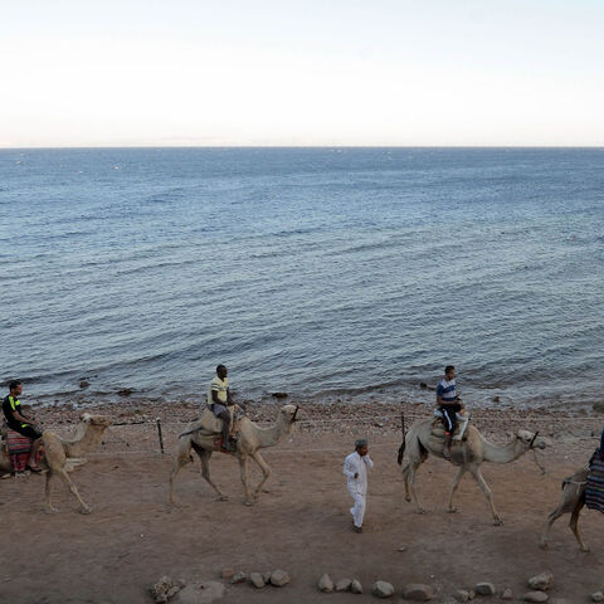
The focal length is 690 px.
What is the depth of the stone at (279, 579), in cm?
1128.9
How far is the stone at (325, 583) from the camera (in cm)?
1110.9
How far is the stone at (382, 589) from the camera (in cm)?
1091.4
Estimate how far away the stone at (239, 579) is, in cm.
1145.3
